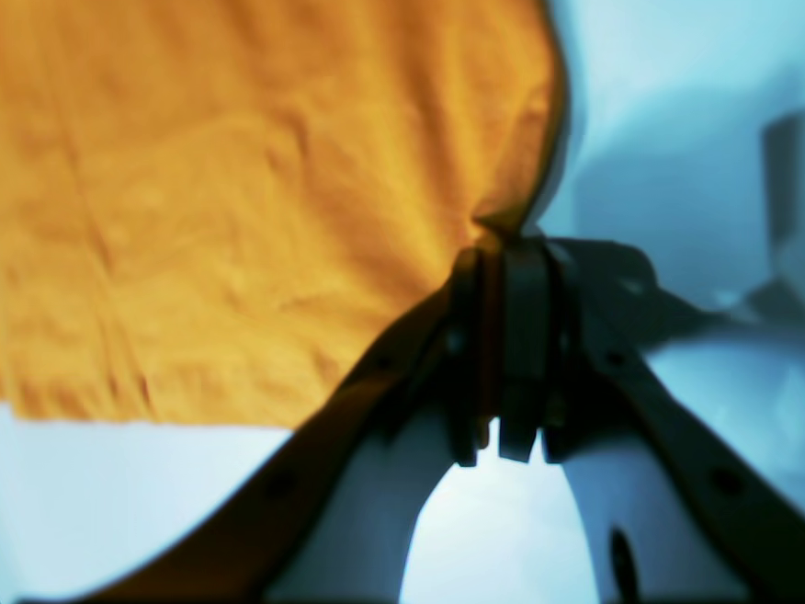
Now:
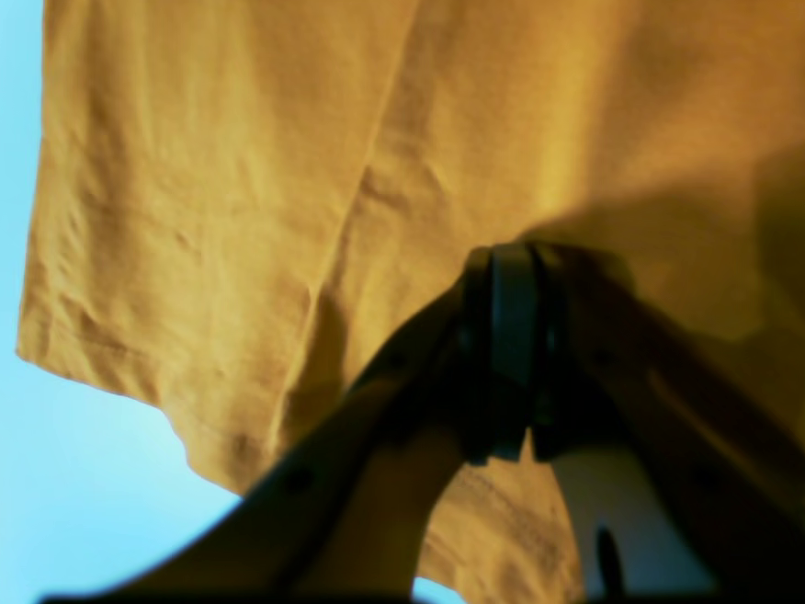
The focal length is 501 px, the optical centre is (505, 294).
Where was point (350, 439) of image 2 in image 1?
on the gripper
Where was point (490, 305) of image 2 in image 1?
on the gripper
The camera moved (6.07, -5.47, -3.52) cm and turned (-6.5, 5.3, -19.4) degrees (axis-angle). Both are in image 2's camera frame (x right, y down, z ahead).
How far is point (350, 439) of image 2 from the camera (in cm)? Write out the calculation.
In image 1: it moves with the camera, so can't triangulate
Estimated depth ~ 6.8 cm
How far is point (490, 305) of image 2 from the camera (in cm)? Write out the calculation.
In image 1: it moves with the camera, so can't triangulate
Estimated depth ~ 9.3 cm
